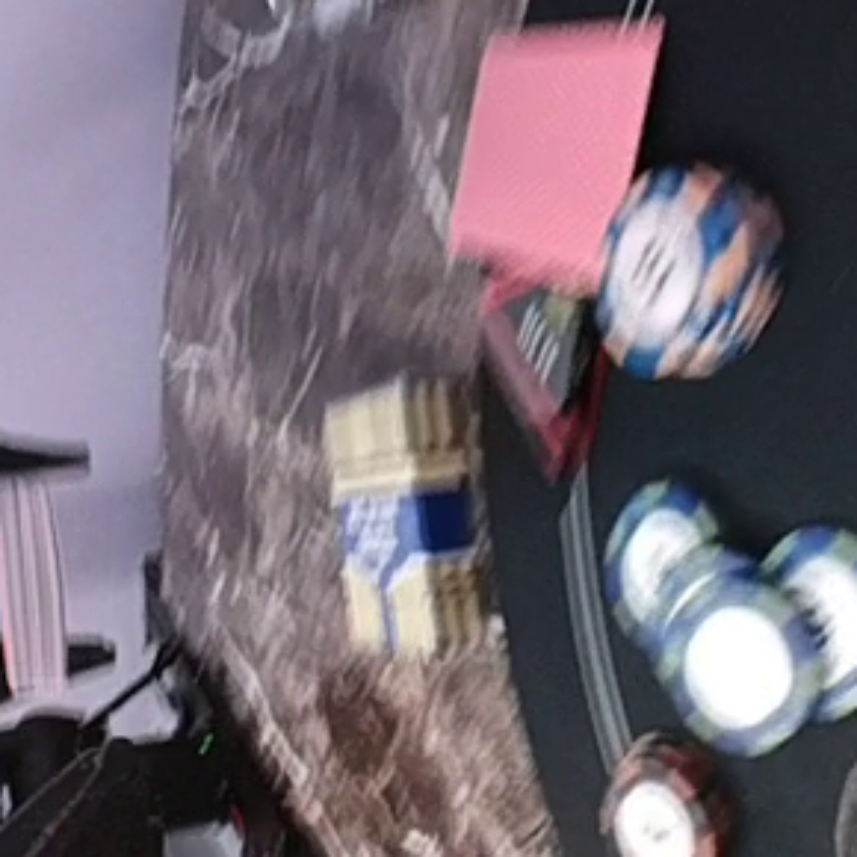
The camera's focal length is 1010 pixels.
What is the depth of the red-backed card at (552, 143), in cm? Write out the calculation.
Real span ~ 7.0 cm
Edges: (523, 275), (578, 27)
Span in the image = sqrt((578 - 523)**2 + (275 - 27)**2) = 254 px
Distance from the camera = focal length * real span / span in the image = 1010 * 7.0 / 254 = 27.8 cm
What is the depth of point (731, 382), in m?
0.226
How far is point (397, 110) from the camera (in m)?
0.365
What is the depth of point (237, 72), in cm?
51.7
